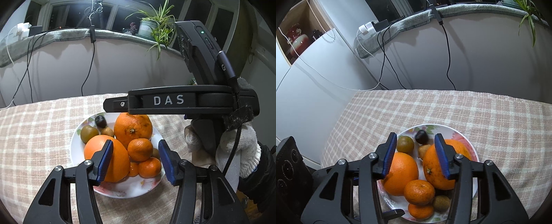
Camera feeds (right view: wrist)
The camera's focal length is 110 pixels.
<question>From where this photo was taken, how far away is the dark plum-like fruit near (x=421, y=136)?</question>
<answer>Close to 175 mm.</answer>
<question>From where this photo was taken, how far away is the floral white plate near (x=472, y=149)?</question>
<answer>Close to 130 mm.</answer>
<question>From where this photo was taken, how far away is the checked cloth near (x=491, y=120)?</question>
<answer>Close to 169 mm.</answer>
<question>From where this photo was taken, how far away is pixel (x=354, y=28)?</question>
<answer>Close to 406 mm.</answer>
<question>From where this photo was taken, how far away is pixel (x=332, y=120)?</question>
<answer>Close to 413 mm.</answer>
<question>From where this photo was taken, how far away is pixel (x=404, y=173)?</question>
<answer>Close to 127 mm.</answer>
